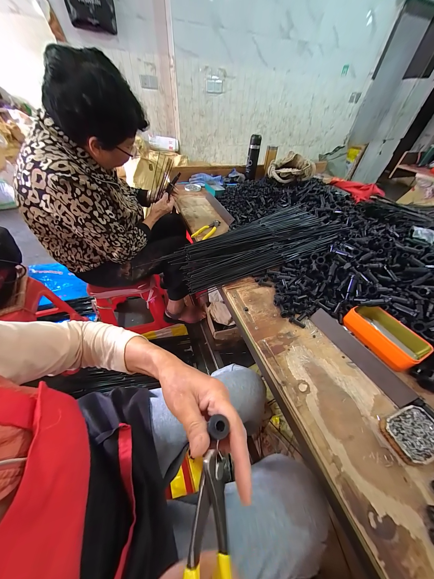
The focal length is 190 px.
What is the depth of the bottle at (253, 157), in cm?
112.1
